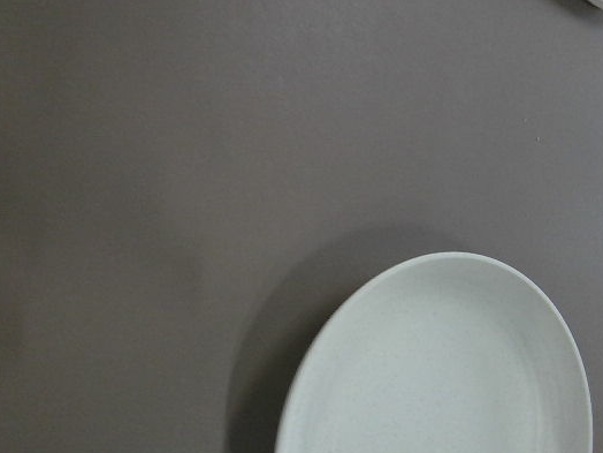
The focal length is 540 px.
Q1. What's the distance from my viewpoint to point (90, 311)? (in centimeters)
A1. 21.4

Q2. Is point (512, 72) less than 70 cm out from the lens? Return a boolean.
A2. True

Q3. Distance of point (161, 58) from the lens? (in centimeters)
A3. 23.1

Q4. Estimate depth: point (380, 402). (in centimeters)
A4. 26.5

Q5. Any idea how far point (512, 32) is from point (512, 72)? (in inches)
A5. 1.0

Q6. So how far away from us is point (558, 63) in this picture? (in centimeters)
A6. 34.0

